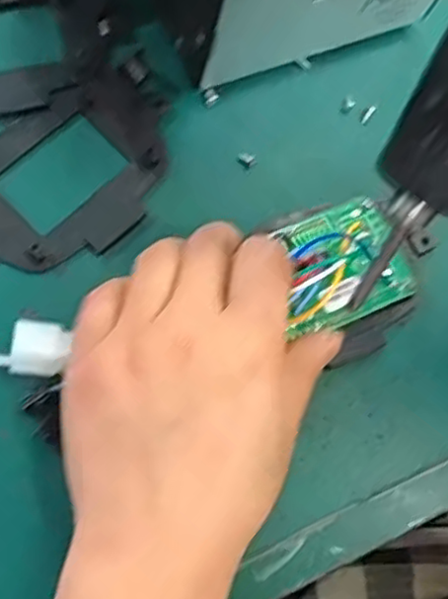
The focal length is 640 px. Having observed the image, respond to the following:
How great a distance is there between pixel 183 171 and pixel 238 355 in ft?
0.377

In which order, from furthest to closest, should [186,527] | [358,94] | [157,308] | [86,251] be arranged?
1. [358,94]
2. [86,251]
3. [157,308]
4. [186,527]

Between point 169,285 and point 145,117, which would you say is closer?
point 169,285

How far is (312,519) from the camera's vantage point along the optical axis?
26.0 cm

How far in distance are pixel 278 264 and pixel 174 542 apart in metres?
0.101

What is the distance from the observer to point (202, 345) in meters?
0.211

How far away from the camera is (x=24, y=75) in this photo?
0.969 feet

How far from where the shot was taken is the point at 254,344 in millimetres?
213

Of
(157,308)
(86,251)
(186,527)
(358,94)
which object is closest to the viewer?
(186,527)

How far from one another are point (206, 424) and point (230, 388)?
14mm

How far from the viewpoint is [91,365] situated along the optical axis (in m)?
0.218

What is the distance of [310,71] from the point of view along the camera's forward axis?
32.7 cm

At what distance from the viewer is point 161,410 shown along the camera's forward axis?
20.5 centimetres

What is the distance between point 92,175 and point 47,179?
0.020 metres

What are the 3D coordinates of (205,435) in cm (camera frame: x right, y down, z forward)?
(-0.6, 4.4, 20.6)

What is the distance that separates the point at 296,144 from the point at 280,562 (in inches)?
7.43

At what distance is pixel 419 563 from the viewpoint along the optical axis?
1.232 feet

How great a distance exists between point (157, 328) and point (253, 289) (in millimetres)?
36

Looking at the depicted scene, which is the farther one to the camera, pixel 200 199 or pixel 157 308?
pixel 200 199

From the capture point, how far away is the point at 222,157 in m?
0.303

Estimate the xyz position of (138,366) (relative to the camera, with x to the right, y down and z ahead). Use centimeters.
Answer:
(-2.9, 2.3, 21.1)

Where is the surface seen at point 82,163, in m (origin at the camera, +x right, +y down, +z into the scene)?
(-0.064, -0.060, 0.288)

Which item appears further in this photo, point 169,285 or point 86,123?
point 86,123
